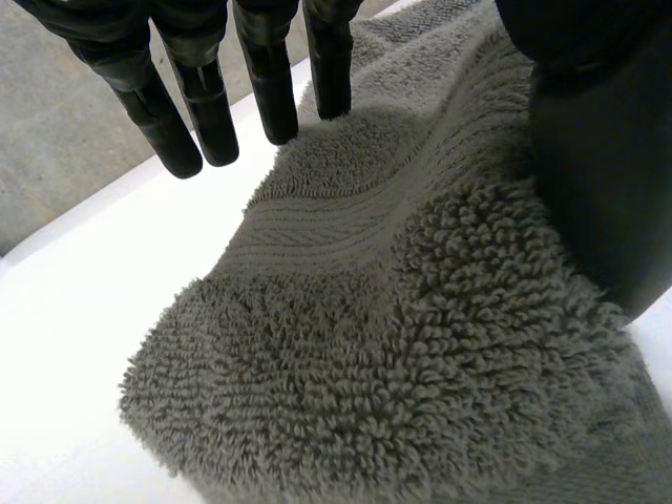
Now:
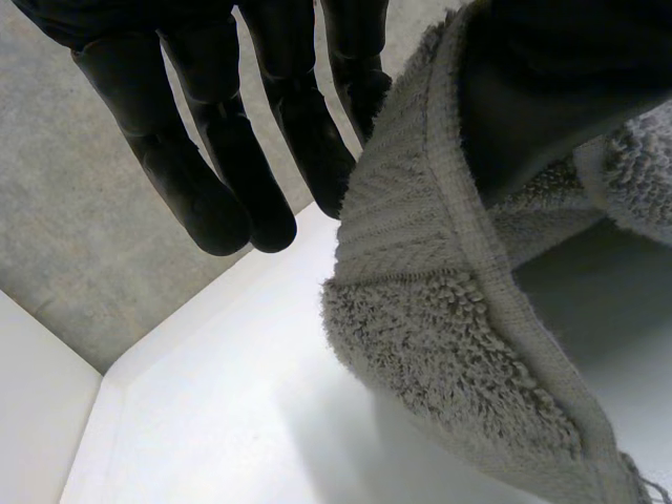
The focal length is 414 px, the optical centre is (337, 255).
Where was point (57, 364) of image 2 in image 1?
out of view
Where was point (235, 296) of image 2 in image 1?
[143, 184]
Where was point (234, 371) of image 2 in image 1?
[100, 264]
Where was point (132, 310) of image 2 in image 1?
[37, 189]
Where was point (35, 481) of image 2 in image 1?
out of view
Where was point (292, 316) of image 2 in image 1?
[177, 209]
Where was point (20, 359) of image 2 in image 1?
out of view
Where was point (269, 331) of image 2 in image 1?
[150, 223]
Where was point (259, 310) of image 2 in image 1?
[154, 200]
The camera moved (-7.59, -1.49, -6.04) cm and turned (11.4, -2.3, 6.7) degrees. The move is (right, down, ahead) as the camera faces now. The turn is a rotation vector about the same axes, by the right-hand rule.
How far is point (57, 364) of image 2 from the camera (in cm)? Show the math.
Match in image 1: out of view, so can't triangulate
Estimated depth ≈ 57.6 cm
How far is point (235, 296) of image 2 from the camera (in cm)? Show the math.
Match in image 1: (143, 184)
Lens distortion: small
With the camera's turn undone = (143, 184) rotated by (-11.4, 2.3, -6.7) degrees = (162, 289)
Parallax in x = 162 − 235 = -73 px
Pixels from centre = 162 − 337 = -175 px
Depth = (focal length × move right − pixels from centre × move ahead) ÷ parallax = (414 × (-7.59) − (-175) × (-6.04)) ÷ (-73) = (-3142.26 − 1057) ÷ (-73) = -4199.26 ÷ (-73) = 57.5 cm
